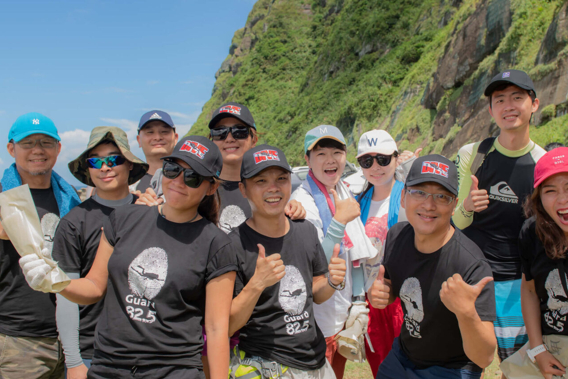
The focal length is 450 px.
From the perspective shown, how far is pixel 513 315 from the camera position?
10.7ft

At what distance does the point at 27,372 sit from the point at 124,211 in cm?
130

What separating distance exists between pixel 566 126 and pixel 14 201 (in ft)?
42.4

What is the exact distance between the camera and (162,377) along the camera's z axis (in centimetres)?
237

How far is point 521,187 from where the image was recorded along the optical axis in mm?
3242

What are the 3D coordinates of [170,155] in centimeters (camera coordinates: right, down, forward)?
(-62, -19, 257)

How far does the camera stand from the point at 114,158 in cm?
315

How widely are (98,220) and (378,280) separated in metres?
1.78

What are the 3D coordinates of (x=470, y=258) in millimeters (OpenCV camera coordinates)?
(1071, 396, 2528)

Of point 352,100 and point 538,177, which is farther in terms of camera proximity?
point 352,100

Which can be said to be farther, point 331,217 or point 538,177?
point 331,217

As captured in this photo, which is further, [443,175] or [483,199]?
[483,199]

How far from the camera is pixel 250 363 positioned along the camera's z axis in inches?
101

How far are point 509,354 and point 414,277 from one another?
128 centimetres

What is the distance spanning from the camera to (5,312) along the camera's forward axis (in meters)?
3.01

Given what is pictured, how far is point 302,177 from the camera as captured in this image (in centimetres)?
398

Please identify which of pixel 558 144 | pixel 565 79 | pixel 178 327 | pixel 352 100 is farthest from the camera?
pixel 352 100

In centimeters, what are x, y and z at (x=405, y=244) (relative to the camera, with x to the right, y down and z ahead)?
(77, 35, 280)

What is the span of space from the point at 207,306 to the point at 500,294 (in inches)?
86.2

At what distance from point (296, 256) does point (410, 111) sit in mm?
25437

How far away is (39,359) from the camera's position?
3012 mm

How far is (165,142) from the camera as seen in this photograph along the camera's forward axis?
4193 mm

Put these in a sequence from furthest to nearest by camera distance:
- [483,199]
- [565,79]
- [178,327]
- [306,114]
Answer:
[306,114] → [565,79] → [483,199] → [178,327]
